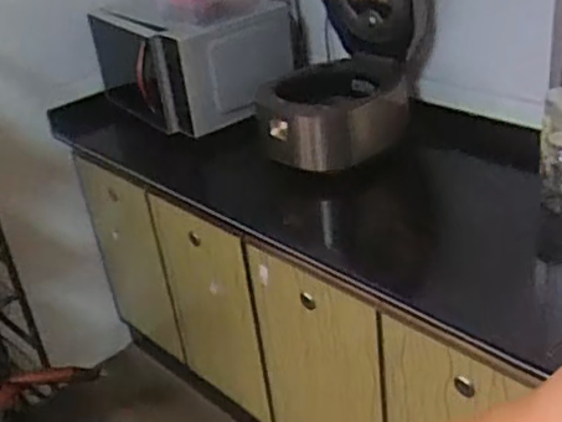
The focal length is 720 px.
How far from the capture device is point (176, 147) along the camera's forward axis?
167.1 cm

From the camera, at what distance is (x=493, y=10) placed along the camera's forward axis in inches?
59.99

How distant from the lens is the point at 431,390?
50.76 inches

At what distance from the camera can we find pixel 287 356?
1.581m

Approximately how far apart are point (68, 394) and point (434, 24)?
129.7cm

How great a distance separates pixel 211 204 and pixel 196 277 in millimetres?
313

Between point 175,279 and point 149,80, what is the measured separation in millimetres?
513

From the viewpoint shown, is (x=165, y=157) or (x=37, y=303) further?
(x=37, y=303)

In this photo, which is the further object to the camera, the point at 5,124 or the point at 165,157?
the point at 5,124

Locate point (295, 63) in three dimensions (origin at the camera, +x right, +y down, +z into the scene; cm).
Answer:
(4.1, -40.2, 196.9)

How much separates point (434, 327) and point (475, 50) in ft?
2.415

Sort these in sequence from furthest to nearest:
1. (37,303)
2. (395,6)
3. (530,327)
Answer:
(37,303), (530,327), (395,6)

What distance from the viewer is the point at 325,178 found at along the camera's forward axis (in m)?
1.464

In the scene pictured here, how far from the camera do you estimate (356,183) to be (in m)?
1.497

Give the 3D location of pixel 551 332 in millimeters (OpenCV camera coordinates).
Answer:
(642, 287, 1692)

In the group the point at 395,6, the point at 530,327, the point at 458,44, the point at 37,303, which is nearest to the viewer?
the point at 395,6

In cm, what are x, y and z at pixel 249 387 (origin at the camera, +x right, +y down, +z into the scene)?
(-7.5, 42.8, 174.6)

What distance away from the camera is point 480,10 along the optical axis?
151.0cm

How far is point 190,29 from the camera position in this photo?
158.0 centimetres

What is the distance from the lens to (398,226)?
1590 millimetres

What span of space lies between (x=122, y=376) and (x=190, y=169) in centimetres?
65.9

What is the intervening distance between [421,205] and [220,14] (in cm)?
61.6

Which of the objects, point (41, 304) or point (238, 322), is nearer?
point (238, 322)
